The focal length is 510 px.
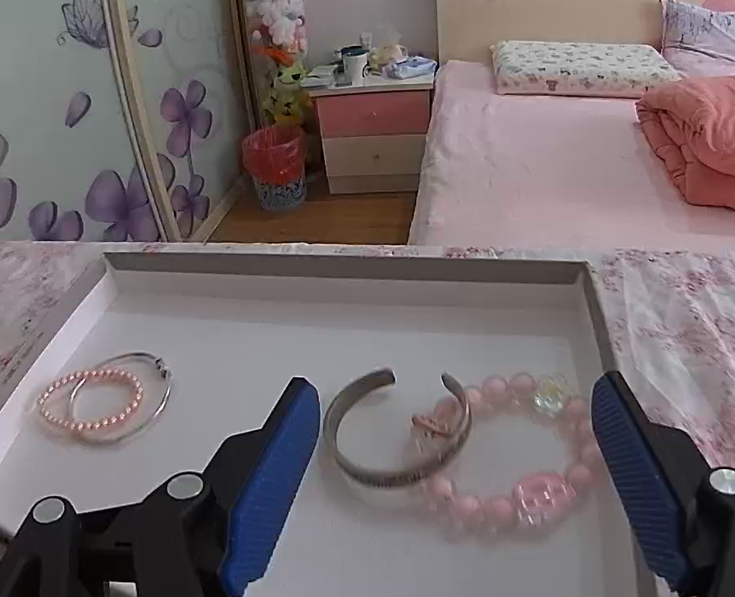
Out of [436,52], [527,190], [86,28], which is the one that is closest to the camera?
[527,190]

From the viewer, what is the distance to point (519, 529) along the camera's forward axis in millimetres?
180

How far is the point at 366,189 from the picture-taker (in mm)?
2008

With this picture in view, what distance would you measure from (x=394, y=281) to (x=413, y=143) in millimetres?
1665

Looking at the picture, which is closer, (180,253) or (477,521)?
(477,521)

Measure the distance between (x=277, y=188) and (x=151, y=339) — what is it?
171.4 centimetres

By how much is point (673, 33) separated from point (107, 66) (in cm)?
202.9

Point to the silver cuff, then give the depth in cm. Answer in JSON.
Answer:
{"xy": [376, 476], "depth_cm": 19.8}

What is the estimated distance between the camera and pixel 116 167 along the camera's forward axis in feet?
4.560

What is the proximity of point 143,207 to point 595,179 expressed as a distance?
53.34 inches

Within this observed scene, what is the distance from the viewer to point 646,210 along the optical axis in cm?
91.8

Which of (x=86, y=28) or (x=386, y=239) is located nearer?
(x=86, y=28)

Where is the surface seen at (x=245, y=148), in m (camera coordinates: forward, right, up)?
(1.898, -0.494, 0.573)

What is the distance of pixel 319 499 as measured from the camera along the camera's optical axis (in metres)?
0.207

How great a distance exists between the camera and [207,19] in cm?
172.9

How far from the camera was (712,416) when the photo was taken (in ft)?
0.657

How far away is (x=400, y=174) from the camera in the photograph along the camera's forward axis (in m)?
1.935

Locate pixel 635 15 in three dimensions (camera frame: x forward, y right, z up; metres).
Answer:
(1.588, 1.039, 1.133)
